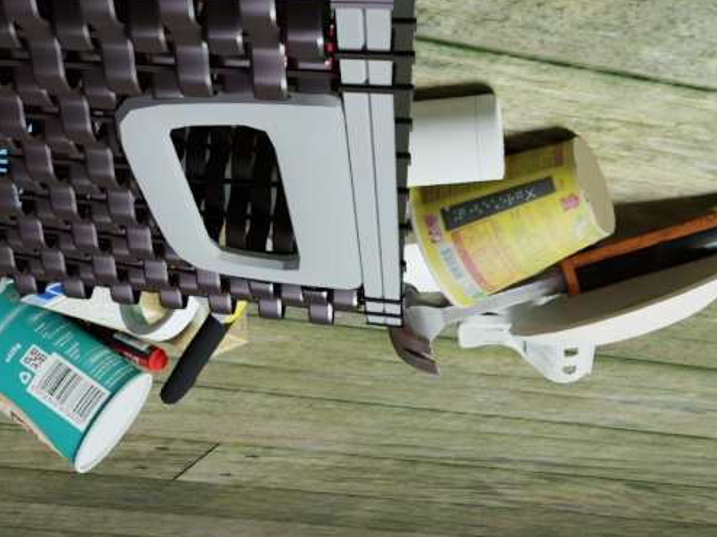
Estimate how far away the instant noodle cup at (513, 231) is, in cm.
89.5
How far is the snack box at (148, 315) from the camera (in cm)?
110.0
